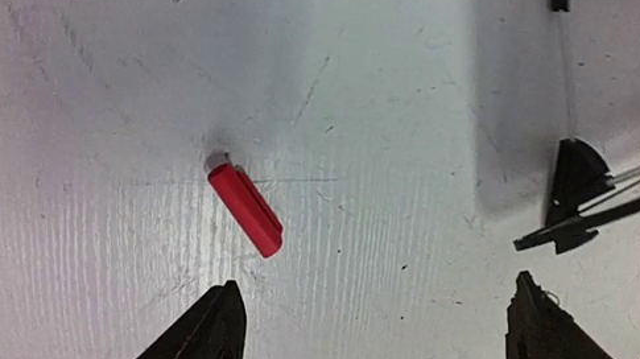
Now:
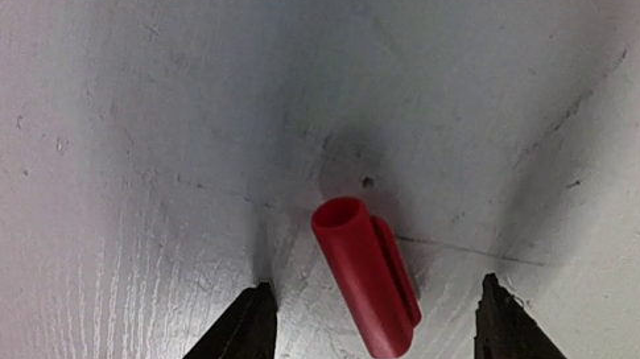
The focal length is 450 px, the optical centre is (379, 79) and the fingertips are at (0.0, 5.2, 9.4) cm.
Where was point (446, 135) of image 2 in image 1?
[255, 121]
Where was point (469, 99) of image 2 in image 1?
[260, 101]
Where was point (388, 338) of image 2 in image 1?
[269, 243]
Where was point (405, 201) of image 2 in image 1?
[248, 159]
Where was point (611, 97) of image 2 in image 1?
[329, 79]
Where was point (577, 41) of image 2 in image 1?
[301, 60]
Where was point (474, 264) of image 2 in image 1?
[297, 188]
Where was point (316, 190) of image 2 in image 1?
[205, 166]
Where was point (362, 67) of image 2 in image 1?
[209, 100]
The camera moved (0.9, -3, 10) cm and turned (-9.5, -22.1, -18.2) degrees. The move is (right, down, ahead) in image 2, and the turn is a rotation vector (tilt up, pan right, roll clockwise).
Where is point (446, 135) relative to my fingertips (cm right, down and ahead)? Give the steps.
Same point in image 1: (255, 121)
Lens distortion: small
Without the rotation = (255, 121) rotated by (9.5, 22.1, 18.2) degrees = (434, 34)
Shift in y = 34 - 135 = -101 px
Pixels from centre = 34 - 79 = -45 px
Depth = (focal length · move down - pixels from centre · move ahead) / shift = (450 · (-3) - (-45) · 10) / (-101) = (-1350 - (-450)) / (-101) = -900 / (-101) = 8.9 cm
Right of the camera = (x - centre x) · depth / focal length = (446 - 379) · 8.9 / 450 = 1.3 cm
Down from the camera = (y - centre y) · depth / focal length = (135 - 79) · 8.9 / 450 = 1.1 cm
Offset = (right, down, depth) - fingertips = (1.3, 1.1, 8.9) - (0.0, 5.2, 9.4) = (1.3, -4.1, -0.5) cm
Between the fingers? no
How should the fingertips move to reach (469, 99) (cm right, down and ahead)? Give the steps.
Same point in image 1: (260, 101)
Lens distortion: small
Without the rotation = (260, 101) rotated by (9.5, 22.1, 18.2) degrees = (445, 16)
Shift in y = 16 - 99 = -83 px
Pixels from centre = 16 - 79 = -63 px
Depth = (focal length · move down - pixels from centre · move ahead) / shift = (450 · (-3) - (-63) · 10) / (-83) = (-1350 - (-630)) / (-83) = -720 / (-83) = 8.7 cm
Right of the camera = (x - centre x) · depth / focal length = (469 - 379) · 8.7 / 450 = 1.7 cm
Down from the camera = (y - centre y) · depth / focal length = (99 - 79) · 8.7 / 450 = 0.4 cm
Offset = (right, down, depth) - fingertips = (1.7, 0.4, 8.7) - (0.0, 5.2, 9.4) = (1.7, -4.8, -0.7) cm
Between the fingers? no
